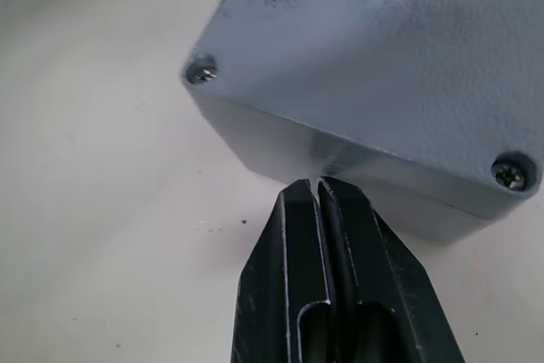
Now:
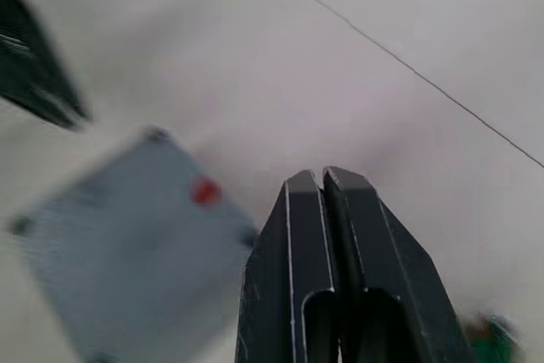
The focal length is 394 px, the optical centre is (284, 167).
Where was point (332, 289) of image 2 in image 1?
on the gripper
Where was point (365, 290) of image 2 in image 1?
on the gripper
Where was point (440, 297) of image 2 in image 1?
on the gripper
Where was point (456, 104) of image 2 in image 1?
out of view
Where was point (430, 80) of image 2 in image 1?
out of view
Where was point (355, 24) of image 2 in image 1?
out of view
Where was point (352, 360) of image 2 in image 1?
on the gripper
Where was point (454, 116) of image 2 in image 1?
out of view
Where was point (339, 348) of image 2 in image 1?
on the gripper
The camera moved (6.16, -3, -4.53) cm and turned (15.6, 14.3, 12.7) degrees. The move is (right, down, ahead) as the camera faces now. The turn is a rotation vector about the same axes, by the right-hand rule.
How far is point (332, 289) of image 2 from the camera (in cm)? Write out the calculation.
Match in image 1: it moves with the camera, so can't triangulate
Depth by eye: about 6.0 cm
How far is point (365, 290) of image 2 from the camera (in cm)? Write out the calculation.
Match in image 1: it moves with the camera, so can't triangulate
Depth by eye: about 6.0 cm
